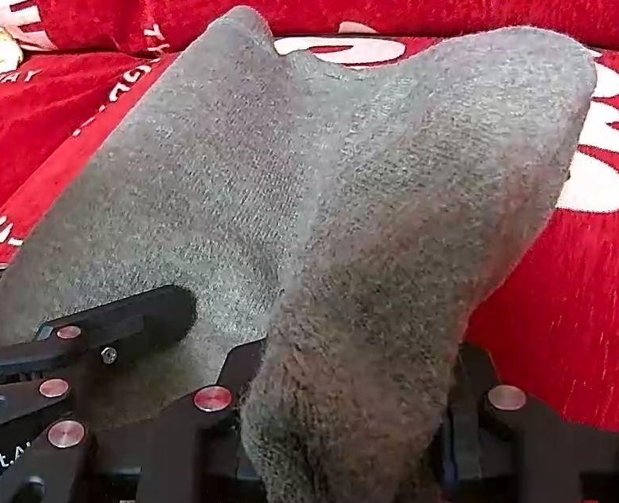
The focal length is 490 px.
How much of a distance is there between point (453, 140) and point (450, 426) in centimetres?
5.9

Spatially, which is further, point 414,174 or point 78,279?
point 78,279

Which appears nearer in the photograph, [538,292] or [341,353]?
[341,353]

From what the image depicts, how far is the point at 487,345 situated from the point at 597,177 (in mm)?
136

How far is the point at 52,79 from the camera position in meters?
0.56

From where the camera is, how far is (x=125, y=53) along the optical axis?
1.884 ft

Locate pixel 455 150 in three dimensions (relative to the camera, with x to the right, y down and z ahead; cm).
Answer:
(3.0, -2.1, 9.8)

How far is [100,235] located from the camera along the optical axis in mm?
160

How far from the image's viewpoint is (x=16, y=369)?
0.343 feet

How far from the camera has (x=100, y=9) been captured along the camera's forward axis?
19.94 inches

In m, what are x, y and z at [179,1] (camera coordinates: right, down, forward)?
(-0.147, -0.265, 0.471)

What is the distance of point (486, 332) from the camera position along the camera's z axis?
0.22 metres

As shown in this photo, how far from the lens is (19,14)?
0.53 m

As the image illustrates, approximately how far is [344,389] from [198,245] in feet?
0.32

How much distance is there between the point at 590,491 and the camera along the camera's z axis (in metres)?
0.07

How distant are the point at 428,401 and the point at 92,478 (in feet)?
0.20

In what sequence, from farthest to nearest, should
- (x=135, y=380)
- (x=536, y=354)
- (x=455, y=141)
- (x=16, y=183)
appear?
(x=16, y=183) → (x=536, y=354) → (x=135, y=380) → (x=455, y=141)

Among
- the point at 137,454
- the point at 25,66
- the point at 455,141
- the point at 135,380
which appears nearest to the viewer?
the point at 137,454

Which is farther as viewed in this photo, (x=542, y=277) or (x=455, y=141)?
(x=542, y=277)

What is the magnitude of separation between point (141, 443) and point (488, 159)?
0.281 ft

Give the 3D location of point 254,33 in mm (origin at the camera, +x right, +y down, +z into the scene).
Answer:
(-33, -122, 258)

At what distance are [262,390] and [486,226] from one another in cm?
5.0

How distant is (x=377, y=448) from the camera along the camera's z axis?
0.08 metres
